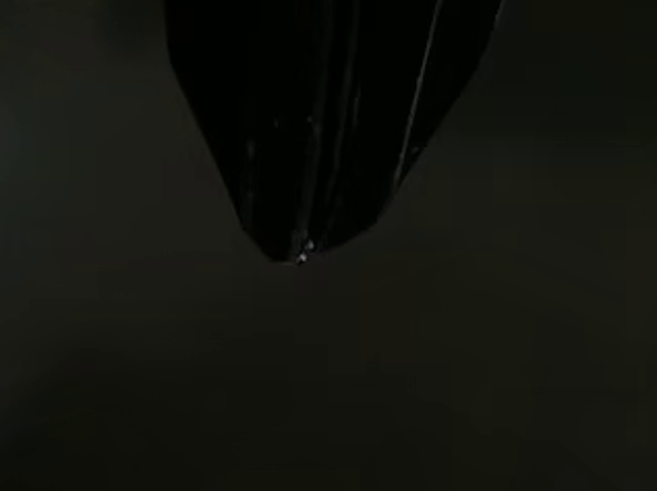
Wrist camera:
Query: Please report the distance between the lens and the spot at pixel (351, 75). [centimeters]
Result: 8.0 cm
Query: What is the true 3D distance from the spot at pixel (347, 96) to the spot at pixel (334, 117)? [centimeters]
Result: 0.3 cm
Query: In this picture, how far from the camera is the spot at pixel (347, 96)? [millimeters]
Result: 82 mm
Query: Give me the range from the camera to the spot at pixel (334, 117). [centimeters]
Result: 8.4 cm
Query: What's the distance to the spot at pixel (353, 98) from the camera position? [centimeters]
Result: 8.2 cm
